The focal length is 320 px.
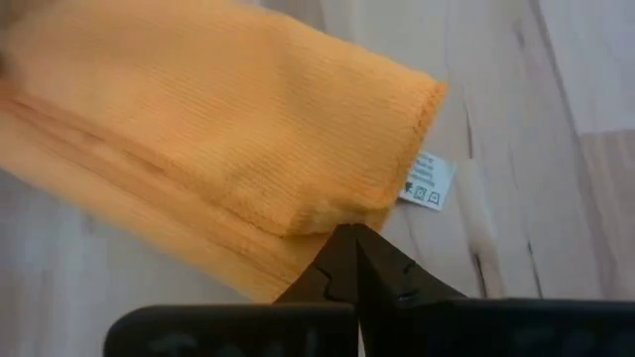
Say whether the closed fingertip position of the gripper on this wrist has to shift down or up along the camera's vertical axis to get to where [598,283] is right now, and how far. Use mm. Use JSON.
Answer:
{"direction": "down", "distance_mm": 21}

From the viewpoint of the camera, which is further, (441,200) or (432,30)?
(432,30)

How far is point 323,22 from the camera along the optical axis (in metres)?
0.156

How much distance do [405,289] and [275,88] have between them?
3.50 inches

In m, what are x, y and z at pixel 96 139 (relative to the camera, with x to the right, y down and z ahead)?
(-0.093, -0.017, 0.134)

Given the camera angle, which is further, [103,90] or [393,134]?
[103,90]

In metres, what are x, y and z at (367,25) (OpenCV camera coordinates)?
(0.023, -0.075, 0.154)

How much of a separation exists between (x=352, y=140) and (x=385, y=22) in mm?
76

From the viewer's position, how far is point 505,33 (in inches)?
5.89

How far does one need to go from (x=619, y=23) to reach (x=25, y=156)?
27.1cm

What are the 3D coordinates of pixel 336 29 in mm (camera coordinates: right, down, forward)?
(9, -73, 155)

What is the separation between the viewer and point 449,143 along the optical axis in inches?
5.43

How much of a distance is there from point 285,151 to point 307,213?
0.081 ft

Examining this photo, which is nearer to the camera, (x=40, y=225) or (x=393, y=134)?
(x=393, y=134)

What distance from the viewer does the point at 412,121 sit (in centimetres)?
11.0

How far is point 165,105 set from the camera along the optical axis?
0.426ft

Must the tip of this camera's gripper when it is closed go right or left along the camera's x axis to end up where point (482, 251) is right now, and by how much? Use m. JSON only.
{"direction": "right", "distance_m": 0.054}

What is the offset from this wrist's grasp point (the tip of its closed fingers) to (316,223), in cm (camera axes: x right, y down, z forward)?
(-1.2, -0.3, 0.9)

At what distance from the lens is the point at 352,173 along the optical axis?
0.380 feet

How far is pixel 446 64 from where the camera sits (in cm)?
14.7

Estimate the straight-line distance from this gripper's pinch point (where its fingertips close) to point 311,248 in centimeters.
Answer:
2.0

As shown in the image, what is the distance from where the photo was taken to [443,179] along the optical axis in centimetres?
13.4

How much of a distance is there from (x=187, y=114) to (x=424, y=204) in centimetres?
10.2

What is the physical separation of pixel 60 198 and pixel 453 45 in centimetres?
19.2

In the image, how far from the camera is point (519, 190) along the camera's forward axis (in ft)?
0.433
